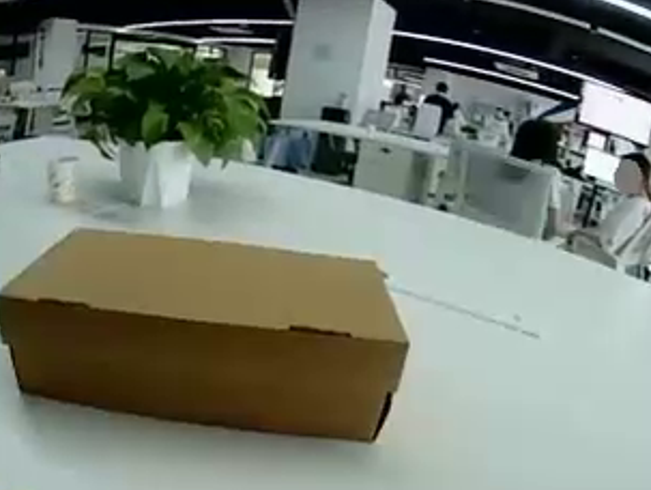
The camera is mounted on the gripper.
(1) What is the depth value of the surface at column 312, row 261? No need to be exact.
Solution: 41 centimetres.
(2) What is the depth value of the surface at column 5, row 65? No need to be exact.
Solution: 511 centimetres.
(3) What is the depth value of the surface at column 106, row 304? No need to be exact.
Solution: 27 centimetres.
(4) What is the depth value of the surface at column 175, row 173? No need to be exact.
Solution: 82 centimetres.
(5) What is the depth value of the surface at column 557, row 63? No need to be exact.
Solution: 552 centimetres.
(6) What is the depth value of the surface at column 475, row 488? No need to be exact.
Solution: 28 centimetres.
